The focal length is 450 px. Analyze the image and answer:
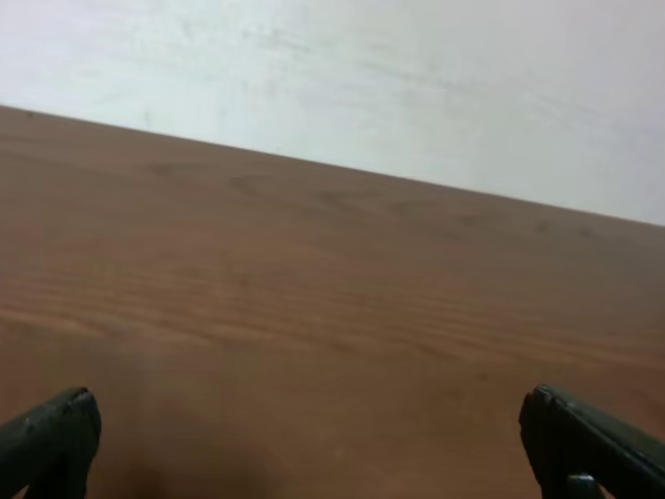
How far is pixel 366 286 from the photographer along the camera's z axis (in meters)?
0.42

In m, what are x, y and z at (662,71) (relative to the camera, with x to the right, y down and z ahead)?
(0.470, -0.254, 0.657)

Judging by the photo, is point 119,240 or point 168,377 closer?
point 168,377

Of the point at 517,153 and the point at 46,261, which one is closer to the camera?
the point at 46,261

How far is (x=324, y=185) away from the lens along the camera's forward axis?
0.58 meters

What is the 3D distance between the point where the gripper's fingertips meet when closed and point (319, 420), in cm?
21.0

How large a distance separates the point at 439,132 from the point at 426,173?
2.53 inches

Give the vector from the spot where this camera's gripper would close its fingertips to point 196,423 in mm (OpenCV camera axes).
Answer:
(-76, 70, 168)

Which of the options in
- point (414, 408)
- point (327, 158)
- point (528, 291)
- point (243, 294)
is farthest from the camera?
point (327, 158)

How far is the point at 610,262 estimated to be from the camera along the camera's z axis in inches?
24.96

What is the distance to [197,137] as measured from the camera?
580mm

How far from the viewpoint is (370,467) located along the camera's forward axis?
273 mm

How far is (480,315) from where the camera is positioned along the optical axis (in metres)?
0.44

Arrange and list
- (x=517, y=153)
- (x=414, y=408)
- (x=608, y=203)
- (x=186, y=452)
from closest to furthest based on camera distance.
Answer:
(x=186, y=452)
(x=414, y=408)
(x=517, y=153)
(x=608, y=203)

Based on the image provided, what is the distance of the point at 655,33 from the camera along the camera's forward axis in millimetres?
623

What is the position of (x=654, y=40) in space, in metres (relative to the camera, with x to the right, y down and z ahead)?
(0.439, -0.285, 0.629)

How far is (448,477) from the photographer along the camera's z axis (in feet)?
0.93

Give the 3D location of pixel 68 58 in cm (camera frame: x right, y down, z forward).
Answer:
(-30.3, -21.9, 50.0)

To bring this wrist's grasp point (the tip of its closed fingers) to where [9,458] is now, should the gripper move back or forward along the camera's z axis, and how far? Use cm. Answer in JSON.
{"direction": "back", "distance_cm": 2.5}

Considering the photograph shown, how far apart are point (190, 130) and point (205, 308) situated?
0.32 meters

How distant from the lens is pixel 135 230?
15.55 inches

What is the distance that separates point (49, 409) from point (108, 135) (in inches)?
20.63

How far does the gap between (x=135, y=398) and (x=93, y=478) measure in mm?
51

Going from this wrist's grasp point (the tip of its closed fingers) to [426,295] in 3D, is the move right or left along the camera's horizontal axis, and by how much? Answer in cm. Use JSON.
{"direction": "right", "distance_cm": 9.5}

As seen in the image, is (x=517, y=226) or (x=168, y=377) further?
(x=517, y=226)

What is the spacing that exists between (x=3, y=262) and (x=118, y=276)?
0.266ft

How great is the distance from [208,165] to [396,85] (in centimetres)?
26.6
